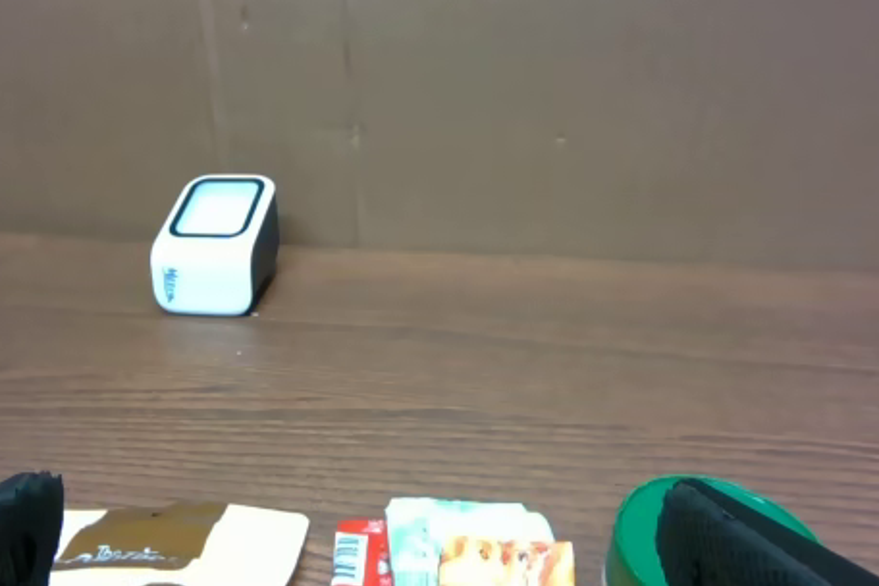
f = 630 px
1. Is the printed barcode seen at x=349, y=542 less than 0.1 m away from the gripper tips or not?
no
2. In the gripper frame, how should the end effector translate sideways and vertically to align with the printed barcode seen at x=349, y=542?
0.007 m to the left, then 0.172 m down
